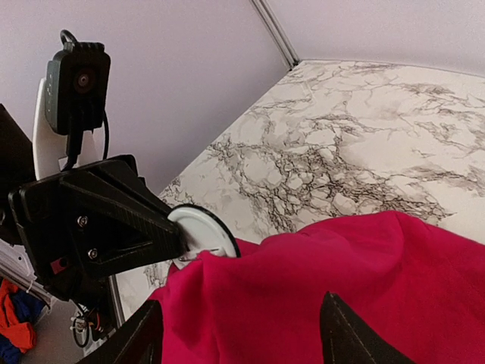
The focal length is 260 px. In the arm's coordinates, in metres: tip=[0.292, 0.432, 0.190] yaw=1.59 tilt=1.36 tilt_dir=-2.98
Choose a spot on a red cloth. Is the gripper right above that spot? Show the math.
Red cloth: pixel (410, 276)
Going straight down, the gripper lands at: (341, 357)
Offset right in the picture ≈ 0.085 m
Offset up in the picture ≈ 0.054 m
Picture right, in the arm's axes = (cos(yaw), sin(yaw)) = (cos(1.59), sin(1.59)) = (-0.019, 1.000)
Picture up, in the arm's axes = (-sin(yaw), cos(yaw)) = (-1.000, -0.019)
Move = offset right × picture right + offset up × picture up = 0.085 × (-0.019, 1.000) + 0.054 × (-1.000, -0.019) = (-0.056, 0.084) m
New position = tip + move = (0.292, 0.432) + (-0.056, 0.084) = (0.236, 0.516) m
Length of the move = √((-0.056)² + 0.084²) = 0.101 m
Lined up (within 0.02 m)? 0.101 ≥ 0.02, so no
